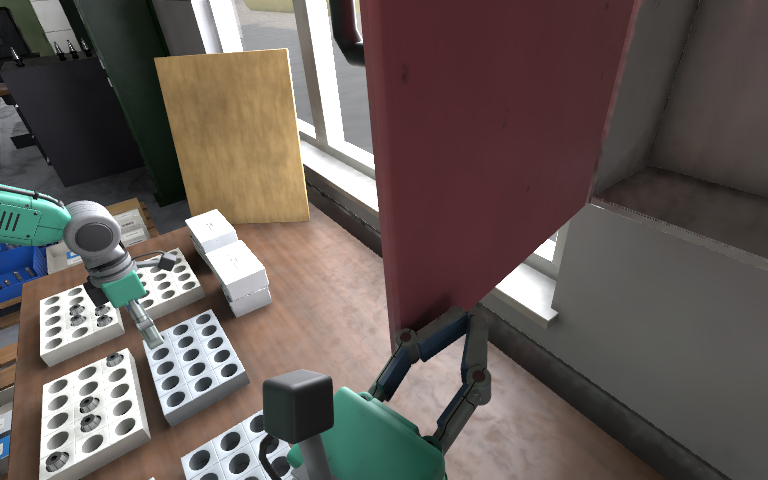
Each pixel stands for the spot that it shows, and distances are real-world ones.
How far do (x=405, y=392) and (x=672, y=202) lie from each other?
1.871 feet

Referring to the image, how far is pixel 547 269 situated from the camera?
878 mm

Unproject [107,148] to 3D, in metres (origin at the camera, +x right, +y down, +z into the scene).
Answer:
(-2.673, -0.885, 3.861)

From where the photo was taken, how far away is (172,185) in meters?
3.428

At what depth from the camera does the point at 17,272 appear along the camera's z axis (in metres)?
2.198

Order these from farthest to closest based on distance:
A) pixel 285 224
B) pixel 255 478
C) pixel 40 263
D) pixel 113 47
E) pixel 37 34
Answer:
pixel 37 34, pixel 113 47, pixel 40 263, pixel 285 224, pixel 255 478

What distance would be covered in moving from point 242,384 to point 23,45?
6266 mm

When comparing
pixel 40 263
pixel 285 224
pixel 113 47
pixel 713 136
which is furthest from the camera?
pixel 113 47

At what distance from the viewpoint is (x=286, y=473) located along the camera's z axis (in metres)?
0.679

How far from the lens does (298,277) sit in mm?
1135

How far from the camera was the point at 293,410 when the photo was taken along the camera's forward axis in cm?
16.4

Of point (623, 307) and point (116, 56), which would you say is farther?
point (116, 56)

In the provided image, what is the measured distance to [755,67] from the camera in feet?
1.371

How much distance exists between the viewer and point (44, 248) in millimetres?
2512

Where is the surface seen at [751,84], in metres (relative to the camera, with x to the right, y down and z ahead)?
(0.391, -0.166, 0.425)

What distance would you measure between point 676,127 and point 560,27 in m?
0.320

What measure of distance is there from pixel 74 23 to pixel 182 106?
7128 mm

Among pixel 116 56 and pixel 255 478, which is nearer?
pixel 255 478

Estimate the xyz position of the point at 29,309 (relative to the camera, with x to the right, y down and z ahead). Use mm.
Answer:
(-980, 192, 1104)

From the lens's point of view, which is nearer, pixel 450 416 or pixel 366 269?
pixel 450 416

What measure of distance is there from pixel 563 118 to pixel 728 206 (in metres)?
0.259

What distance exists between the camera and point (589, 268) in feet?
2.275

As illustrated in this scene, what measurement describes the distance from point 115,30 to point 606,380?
3.510 metres
